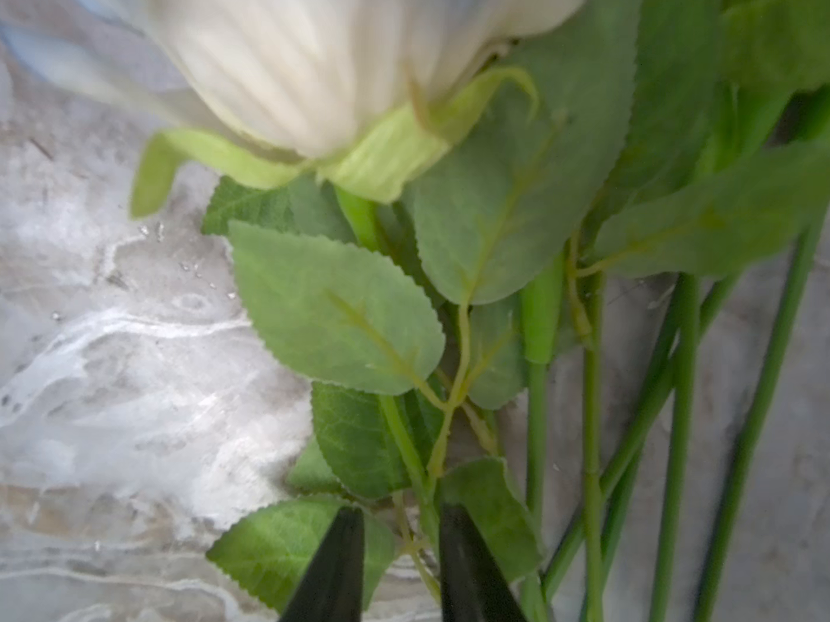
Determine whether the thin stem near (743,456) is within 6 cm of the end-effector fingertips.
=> No.
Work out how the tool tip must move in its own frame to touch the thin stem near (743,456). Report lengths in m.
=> 0.126 to the right / 0.026 down / 0.046 forward
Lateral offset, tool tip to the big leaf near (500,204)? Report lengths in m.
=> 0.020 to the right
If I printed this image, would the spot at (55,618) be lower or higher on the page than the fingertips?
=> Lower.
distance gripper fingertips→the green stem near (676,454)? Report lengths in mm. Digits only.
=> 107
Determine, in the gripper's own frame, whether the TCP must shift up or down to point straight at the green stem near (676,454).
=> down
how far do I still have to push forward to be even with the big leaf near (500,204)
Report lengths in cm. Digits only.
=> 2.1
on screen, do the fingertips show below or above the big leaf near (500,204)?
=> Below.
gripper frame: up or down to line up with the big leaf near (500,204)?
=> up
